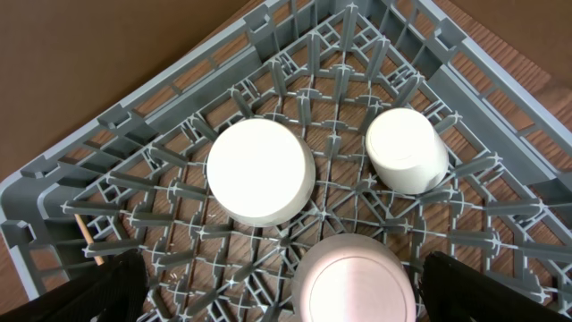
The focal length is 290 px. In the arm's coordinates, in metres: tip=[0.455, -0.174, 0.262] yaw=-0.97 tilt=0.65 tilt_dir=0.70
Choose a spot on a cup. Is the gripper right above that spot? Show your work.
Cup: at (406, 148)
Spot straight below the gripper: (301, 235)
Offset right in the picture ≈ 0.093 m
Offset up in the picture ≈ 0.077 m
Picture right, in the arm's axes = (cos(yaw), sin(yaw)) = (cos(-0.97), sin(-0.97)) = (0.565, -0.825)
Picture up, in the arm's axes = (-sin(yaw), cos(yaw)) = (0.825, 0.565)
Move = offset right * picture right + offset up * picture up = 0.093 * (0.565, -0.825) + 0.077 * (0.825, 0.565) = (0.116, -0.033) m
New position = tip + move = (0.455, -0.174) + (0.116, -0.033) = (0.571, -0.207) m
Distance to move = sqrt(0.116^2 + (-0.033)^2) = 0.121 m
Lined up (within 0.02 m)? 0.121 >= 0.02, so no
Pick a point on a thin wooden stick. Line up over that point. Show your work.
Thin wooden stick: at (86, 233)
Spot straight below the gripper: (301, 235)
Offset right in the picture ≈ -0.273 m
Offset up in the picture ≈ 0.000 m
Picture right, in the arm's axes = (cos(yaw), sin(yaw)) = (cos(-0.97), sin(-0.97)) = (0.565, -0.825)
Picture up, in the arm's axes = (-sin(yaw), cos(yaw)) = (0.825, 0.565)
Move = offset right * picture right + offset up * picture up = -0.273 * (0.565, -0.825) + 0.000 * (0.825, 0.565) = (-0.154, 0.225) m
New position = tip + move = (0.455, -0.174) + (-0.154, 0.225) = (0.301, 0.051) m
Distance to move = sqrt((-0.154)^2 + 0.225^2) = 0.273 m
Lined up before the move (within 0.02 m)? 0.273 >= 0.02, so no
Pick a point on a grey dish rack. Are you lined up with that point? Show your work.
Grey dish rack: at (256, 84)
Spot straight below the gripper: (301, 235)
Offset right in the picture ≈ -0.060 m
Offset up in the picture ≈ 0.201 m
Picture right, in the arm's axes = (cos(yaw), sin(yaw)) = (cos(-0.97), sin(-0.97)) = (0.565, -0.825)
Picture up, in the arm's axes = (-sin(yaw), cos(yaw)) = (0.825, 0.565)
Move = offset right * picture right + offset up * picture up = -0.060 * (0.565, -0.825) + 0.201 * (0.825, 0.565) = (0.132, 0.163) m
New position = tip + move = (0.455, -0.174) + (0.132, 0.163) = (0.587, -0.011) m
Distance to move = sqrt(0.132^2 + 0.163^2) = 0.210 m
Lined up (within 0.02 m)? 0.210 >= 0.02, so no
